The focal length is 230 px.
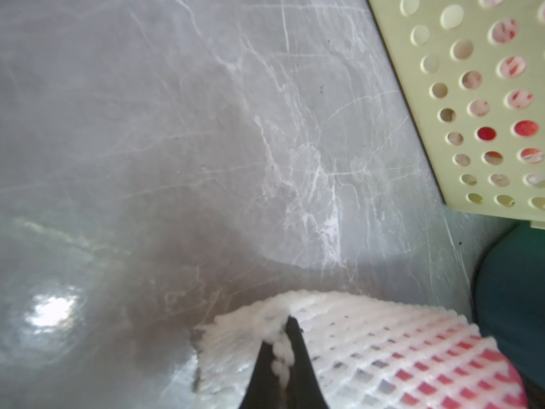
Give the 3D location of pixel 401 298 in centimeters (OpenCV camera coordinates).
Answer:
(9.0, 6.2, 15.6)

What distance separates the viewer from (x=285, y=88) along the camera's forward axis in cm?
11.0

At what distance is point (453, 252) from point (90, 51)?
248mm

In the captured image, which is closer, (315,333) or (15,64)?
(15,64)

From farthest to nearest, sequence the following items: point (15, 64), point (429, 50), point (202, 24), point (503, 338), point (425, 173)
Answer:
point (503, 338) → point (425, 173) → point (429, 50) → point (202, 24) → point (15, 64)

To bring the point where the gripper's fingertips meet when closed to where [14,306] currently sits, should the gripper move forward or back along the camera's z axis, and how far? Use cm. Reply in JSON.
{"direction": "back", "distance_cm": 1.9}

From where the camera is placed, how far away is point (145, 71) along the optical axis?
8.7cm

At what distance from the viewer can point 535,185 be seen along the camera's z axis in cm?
11.4

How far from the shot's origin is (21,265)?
0.253 ft

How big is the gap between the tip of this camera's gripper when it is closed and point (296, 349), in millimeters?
21

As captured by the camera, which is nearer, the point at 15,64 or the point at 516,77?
the point at 15,64

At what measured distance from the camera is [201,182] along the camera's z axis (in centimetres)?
9.7

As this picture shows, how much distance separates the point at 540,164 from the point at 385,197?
2.85 inches

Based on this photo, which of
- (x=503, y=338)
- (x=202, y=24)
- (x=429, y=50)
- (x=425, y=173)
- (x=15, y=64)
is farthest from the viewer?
(x=503, y=338)

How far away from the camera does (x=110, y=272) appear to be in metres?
0.09

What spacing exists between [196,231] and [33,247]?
49mm

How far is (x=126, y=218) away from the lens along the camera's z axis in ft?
0.29

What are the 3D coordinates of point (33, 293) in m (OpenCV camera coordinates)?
(-0.077, 0.027, 0.079)

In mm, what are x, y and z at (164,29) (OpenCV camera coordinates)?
(-41, -62, 88)

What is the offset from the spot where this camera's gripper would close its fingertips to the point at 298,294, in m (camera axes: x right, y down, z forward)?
(0.009, -0.006, 0.022)

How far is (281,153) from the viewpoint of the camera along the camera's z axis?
11.1 centimetres

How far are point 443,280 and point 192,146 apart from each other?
8.06 inches

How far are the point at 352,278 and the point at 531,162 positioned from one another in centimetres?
10.8

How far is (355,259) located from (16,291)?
144 millimetres

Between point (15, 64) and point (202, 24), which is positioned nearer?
point (15, 64)

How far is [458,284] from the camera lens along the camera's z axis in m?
0.19

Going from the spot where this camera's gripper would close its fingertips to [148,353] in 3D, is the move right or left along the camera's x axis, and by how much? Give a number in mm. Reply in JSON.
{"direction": "left", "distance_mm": 54}
